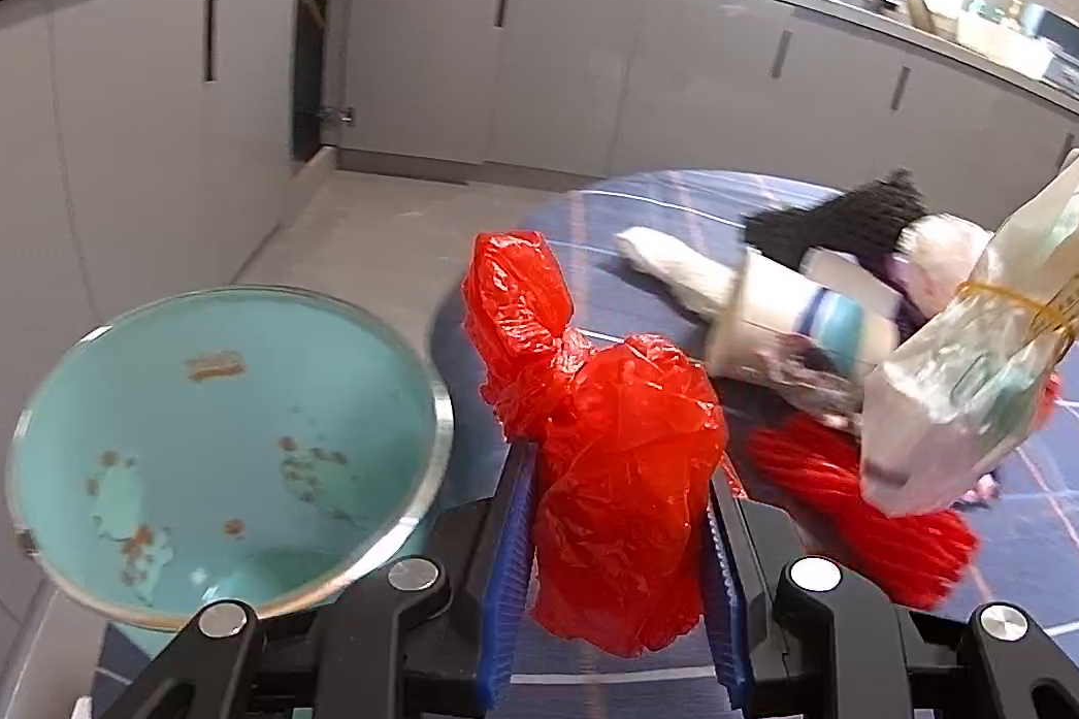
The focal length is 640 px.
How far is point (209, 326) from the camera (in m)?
0.329
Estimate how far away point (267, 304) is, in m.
0.337
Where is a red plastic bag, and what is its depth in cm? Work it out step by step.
Position in the image: (628, 420)
Endpoints: (540, 449), (720, 406)
Size in pixels = √((720 − 540)² + (449 − 406)²) = 185 px
Real size ≈ 3.3 cm
Distance from the camera = focal length × real size ÷ size in pixels = 640 × 3.3 ÷ 185 = 11.4 cm
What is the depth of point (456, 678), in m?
0.062
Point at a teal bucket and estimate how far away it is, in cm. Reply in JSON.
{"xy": [227, 443], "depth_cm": 36.3}
